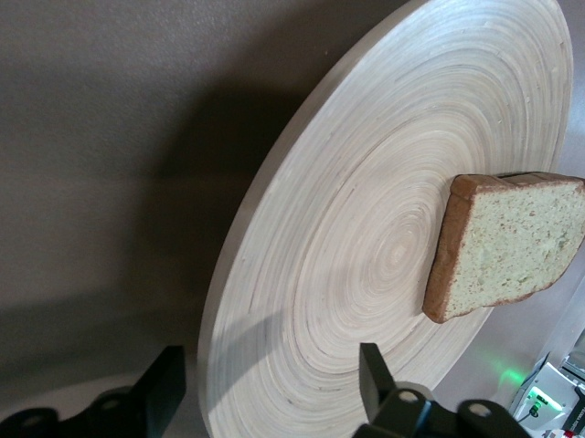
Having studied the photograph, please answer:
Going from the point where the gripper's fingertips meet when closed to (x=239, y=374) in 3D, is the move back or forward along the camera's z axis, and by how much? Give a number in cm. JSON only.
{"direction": "back", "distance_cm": 2.0}

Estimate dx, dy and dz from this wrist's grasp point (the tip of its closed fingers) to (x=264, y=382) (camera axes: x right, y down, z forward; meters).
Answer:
(-0.004, 0.015, 0.005)

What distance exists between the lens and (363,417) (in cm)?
26.3

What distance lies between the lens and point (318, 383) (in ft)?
0.718

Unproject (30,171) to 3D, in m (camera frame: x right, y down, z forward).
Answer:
(-0.079, -0.015, 0.104)

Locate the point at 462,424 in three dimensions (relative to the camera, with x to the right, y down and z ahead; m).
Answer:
(0.046, 0.056, 0.097)

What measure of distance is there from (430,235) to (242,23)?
0.190 metres

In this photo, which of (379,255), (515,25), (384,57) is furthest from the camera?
(379,255)

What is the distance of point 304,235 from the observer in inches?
6.17

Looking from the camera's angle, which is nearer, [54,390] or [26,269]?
[26,269]

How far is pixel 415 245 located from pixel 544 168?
12.6 cm

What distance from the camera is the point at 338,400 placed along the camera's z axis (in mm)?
240

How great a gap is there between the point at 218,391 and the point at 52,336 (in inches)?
2.51

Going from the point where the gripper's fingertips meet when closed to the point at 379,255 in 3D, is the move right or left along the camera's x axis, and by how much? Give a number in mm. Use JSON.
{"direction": "right", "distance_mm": 63}

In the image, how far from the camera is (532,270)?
0.287 meters

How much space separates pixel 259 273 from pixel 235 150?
5.1 centimetres

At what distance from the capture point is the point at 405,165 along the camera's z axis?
0.641ft

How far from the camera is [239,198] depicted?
0.154 m

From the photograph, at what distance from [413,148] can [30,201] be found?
6.75 inches

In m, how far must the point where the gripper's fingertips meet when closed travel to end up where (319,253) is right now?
0.054

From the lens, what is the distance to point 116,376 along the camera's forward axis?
15.1cm

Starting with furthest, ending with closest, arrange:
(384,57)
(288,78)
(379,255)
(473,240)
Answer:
(473,240), (379,255), (288,78), (384,57)

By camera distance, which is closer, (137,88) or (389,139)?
(137,88)

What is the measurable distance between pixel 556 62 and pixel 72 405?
0.304 metres

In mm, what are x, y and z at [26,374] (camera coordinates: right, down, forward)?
(-97, 55, 127)

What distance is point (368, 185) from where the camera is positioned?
0.182 metres

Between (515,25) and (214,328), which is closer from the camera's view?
(214,328)
